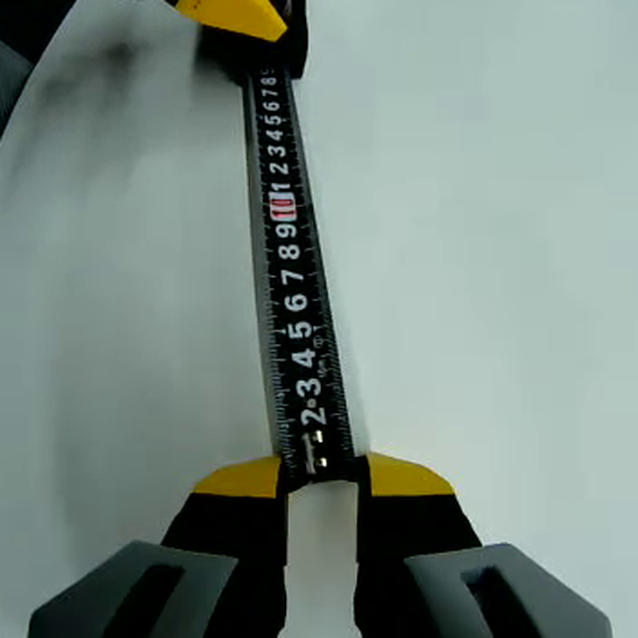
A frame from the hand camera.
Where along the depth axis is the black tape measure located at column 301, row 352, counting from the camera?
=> 122 mm
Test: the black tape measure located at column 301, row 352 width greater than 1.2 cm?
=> yes
